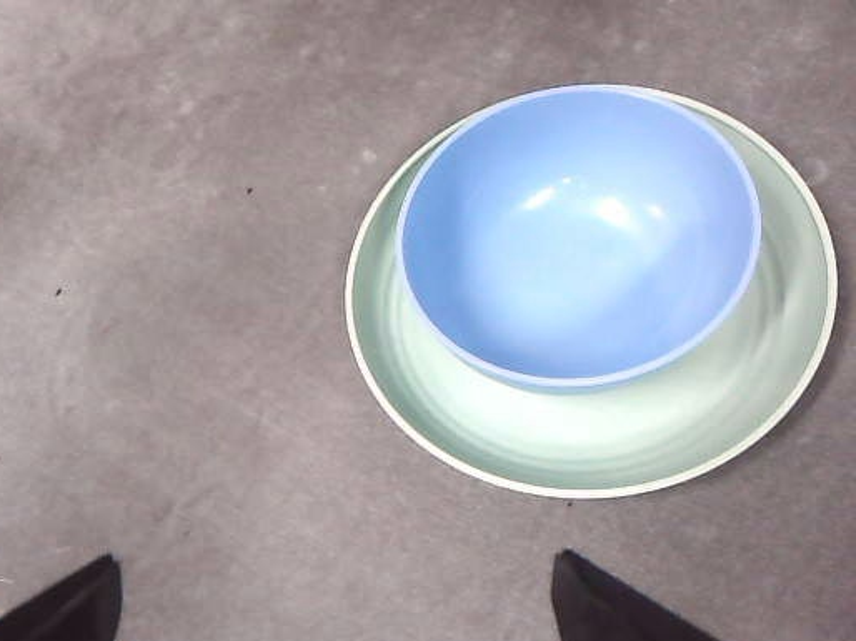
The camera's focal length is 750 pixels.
For the fingers to line up with the bowl near (580,228), the hand should shift 11.6cm to the right.
In camera coordinates, the plate near (653,432) has a depth of 31.3cm.
Viewed through the wrist-mounted camera, the bowl near (580,228) is displaced vertically from the gripper's boresight by 1.7cm up.
Centering the tool tip on the plate near (653,432) calls for a sideways translation of 13.1cm to the right.
Depth-wise, along the approach, the bowl near (580,228) lies in front of the fingers by 25.9cm.
